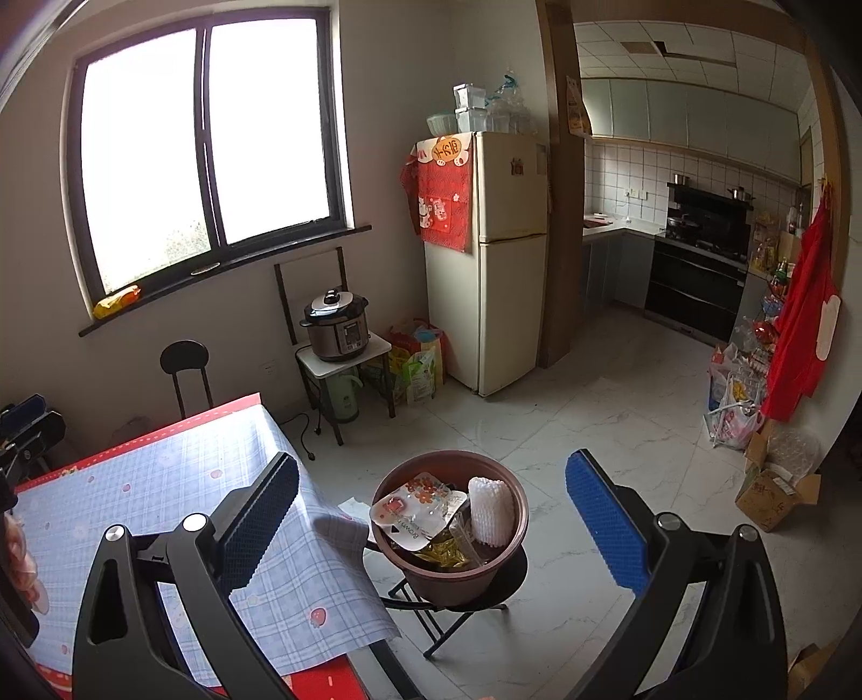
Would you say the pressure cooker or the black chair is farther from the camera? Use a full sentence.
Out of the pressure cooker and the black chair, the one further from the camera is the pressure cooker.
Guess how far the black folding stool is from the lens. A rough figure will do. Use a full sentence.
From the viewpoint of this photo, the black folding stool is 54 centimetres away.
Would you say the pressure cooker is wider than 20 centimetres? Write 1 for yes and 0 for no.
1
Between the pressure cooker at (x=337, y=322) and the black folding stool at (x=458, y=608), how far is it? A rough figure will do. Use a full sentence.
Going straight from the black folding stool to the pressure cooker covers 111 centimetres.
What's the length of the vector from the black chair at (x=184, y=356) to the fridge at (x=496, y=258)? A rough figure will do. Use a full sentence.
The vector from the black chair to the fridge has a length of 137 centimetres.
